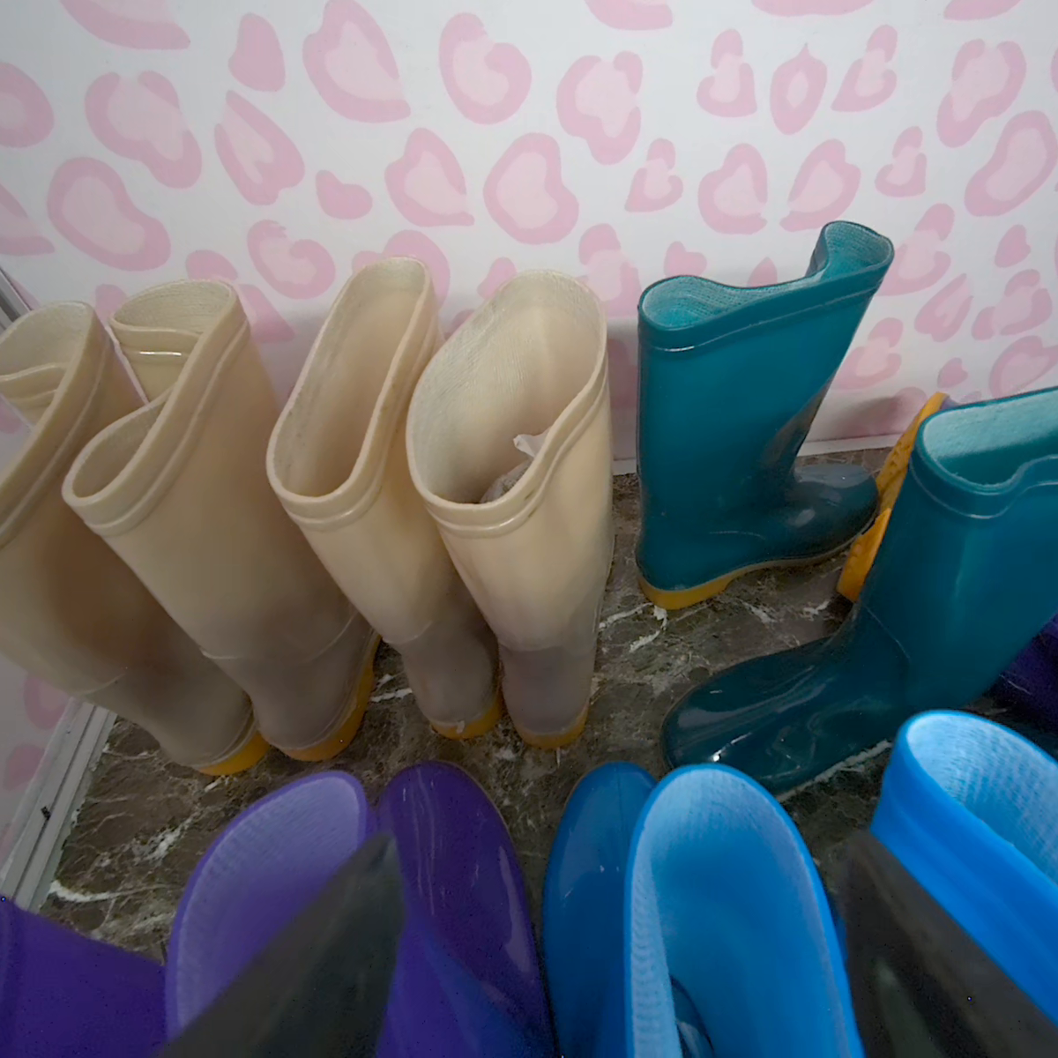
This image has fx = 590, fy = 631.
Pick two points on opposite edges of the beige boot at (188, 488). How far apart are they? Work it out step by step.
Real size ≈ 27.4 cm
Edges: (116, 312), (298, 758)
Size in pixels = sqrt((298 - 116)^2 + (758 - 312)^2) = 482 px
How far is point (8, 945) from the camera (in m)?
0.139
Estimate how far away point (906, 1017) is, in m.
0.075
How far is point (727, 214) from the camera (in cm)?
47.8
